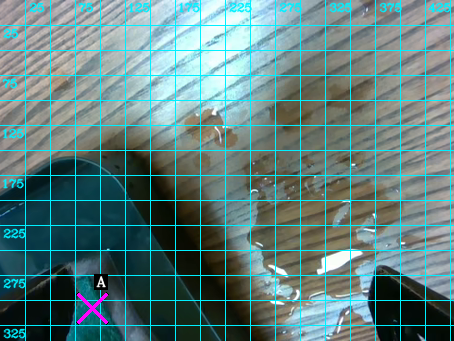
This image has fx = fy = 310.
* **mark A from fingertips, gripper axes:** left: 7.2 cm, then down: 7.0 cm, then forward: 5.1 cm
